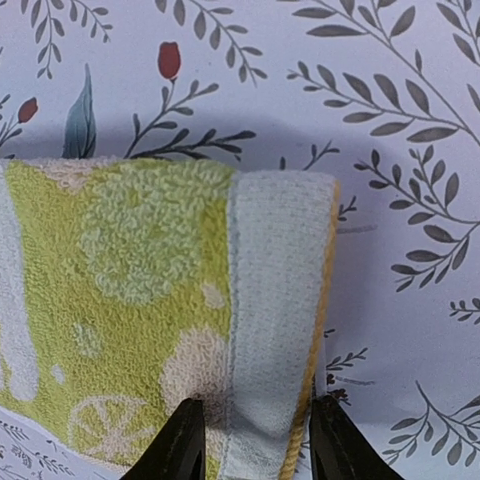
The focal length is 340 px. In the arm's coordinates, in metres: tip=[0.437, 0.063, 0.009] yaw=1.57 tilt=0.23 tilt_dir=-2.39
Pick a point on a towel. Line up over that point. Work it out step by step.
Towel: at (107, 290)
Going straight down, the gripper lands at: (257, 412)
Gap right in the picture ≈ -0.040 m
Gap up in the picture ≈ 0.040 m
Picture right, in the arm's axes = (cos(yaw), sin(yaw)) = (cos(1.57), sin(1.57)) = (0.001, 1.000)
Picture up, in the arm's axes = (-sin(yaw), cos(yaw)) = (-1.000, 0.001)
Move = gap right * picture right + gap up * picture up = -0.040 * (0.001, 1.000) + 0.040 * (-1.000, 0.001) = (-0.040, -0.040) m
New position = tip + move = (0.437, 0.063) + (-0.040, -0.040) = (0.397, 0.023) m
Length of the move = sqrt((-0.040)^2 + (-0.040)^2) = 0.057 m
Lined up before moving (within 0.02 m)? 0.057 >= 0.02, so no
